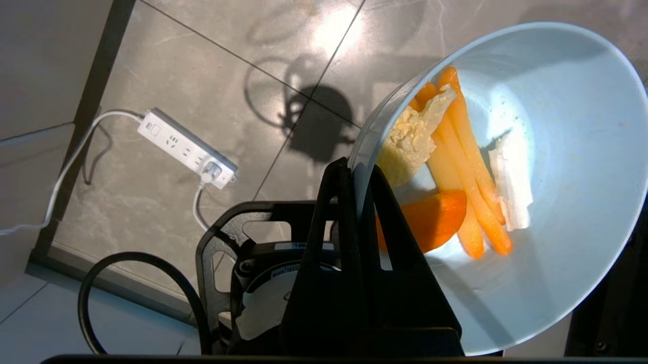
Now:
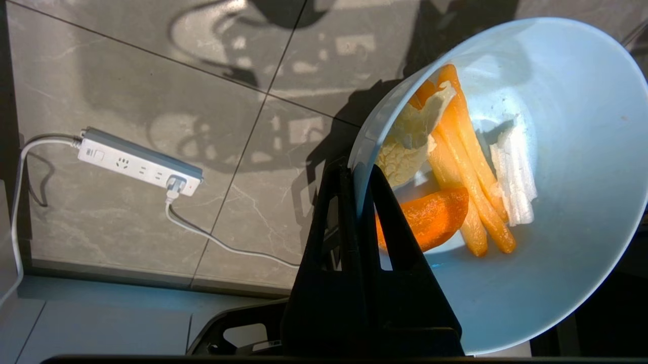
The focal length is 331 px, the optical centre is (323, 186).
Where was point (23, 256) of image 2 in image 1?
[44, 240]
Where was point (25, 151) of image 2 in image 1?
[97, 119]
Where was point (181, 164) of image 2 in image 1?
[221, 156]
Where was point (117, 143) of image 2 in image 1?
[173, 124]
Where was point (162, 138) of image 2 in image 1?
[211, 127]
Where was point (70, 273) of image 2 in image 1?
[78, 272]
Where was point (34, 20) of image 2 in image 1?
[150, 14]
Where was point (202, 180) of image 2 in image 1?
[235, 178]
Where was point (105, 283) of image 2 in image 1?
[106, 291]
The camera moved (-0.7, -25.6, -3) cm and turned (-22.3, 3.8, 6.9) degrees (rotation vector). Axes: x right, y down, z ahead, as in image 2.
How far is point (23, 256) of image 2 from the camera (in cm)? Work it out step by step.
Same point in image 1: (44, 240)
Lens distortion: small
Without the rotation = (44, 240) rotated by (22.3, -3.8, -6.9) degrees = (8, 146)
Disparity in y = 146 - 256 = -110 px
Pixels from centre = 146 - 186 = -40 px
Depth = (focal length * move down - pixels from centre * move ahead) / disparity = (331 * (-25.6) - (-40) * (-3)) / (-110) = (-8473.6 - 120) / (-110) = -8593.6 / (-110) = 78.1 cm
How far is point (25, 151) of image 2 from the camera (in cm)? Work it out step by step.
Same point in image 1: (97, 119)
Lens distortion: small
Without the rotation = (97, 119) rotated by (22.3, -3.8, -6.9) degrees = (5, -5)
Disparity in y = -5 - 151 = -156 px
Pixels from centre = -5 - 186 = -191 px
Depth = (focal length * move down - pixels from centre * move ahead) / disparity = (331 * (-25.6) - (-191) * (-3)) / (-156) = (-8473.6 - 573) / (-156) = -9046.6 / (-156) = 58.0 cm
